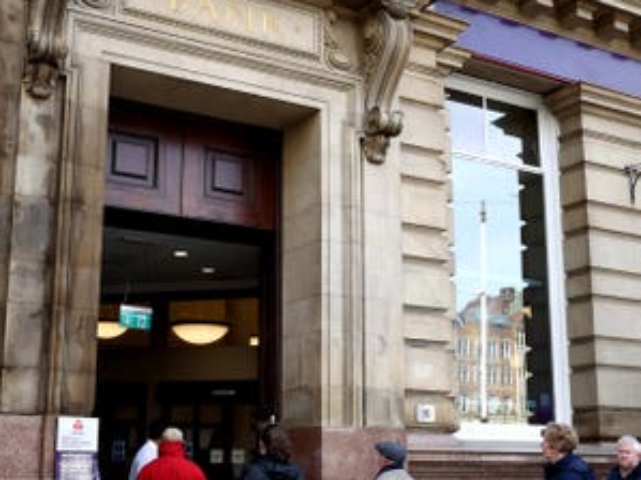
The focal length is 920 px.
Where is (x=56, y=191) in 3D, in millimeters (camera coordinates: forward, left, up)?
(7642, 2220, 405)

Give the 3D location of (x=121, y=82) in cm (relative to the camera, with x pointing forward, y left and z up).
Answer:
(863, 188, 148)

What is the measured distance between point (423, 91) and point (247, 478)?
510 centimetres

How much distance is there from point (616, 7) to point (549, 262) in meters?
3.34

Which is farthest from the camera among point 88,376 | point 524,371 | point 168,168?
point 524,371

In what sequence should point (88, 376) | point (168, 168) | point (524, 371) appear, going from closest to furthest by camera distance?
point (88, 376) < point (168, 168) < point (524, 371)

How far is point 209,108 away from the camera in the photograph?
928 cm

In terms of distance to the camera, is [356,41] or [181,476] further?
[356,41]

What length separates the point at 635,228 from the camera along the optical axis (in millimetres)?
11917

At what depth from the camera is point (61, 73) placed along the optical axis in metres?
7.85

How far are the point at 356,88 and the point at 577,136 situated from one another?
144 inches

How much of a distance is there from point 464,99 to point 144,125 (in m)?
4.42

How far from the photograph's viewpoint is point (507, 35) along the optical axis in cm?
1154

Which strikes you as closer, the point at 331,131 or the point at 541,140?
the point at 331,131

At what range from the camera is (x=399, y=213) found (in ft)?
31.7

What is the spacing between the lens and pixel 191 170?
9.38m

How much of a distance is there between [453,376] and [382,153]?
2.80 meters

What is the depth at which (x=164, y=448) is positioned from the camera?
791 centimetres

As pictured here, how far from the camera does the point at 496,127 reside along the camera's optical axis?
472 inches

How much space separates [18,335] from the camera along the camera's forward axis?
721 centimetres

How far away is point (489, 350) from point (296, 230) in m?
3.09

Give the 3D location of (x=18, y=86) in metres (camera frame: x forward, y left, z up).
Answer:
(7.69, 2.55, 1.29)

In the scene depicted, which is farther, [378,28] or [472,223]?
[472,223]
